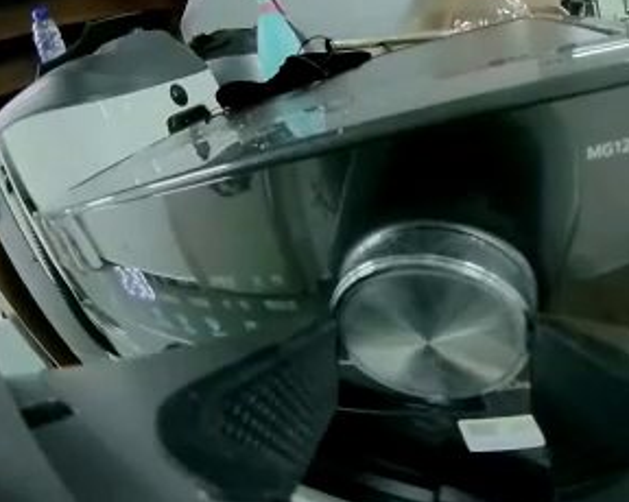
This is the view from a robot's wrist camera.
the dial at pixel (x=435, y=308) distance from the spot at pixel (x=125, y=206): 150 mm.
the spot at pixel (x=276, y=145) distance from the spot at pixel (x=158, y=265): 104 mm.
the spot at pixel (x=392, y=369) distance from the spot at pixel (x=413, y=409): 48 mm.
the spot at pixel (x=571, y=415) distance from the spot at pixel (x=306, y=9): 1732 mm.
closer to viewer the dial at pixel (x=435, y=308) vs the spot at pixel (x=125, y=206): The dial at pixel (x=435, y=308).
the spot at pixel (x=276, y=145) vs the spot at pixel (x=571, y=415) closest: The spot at pixel (x=571, y=415).
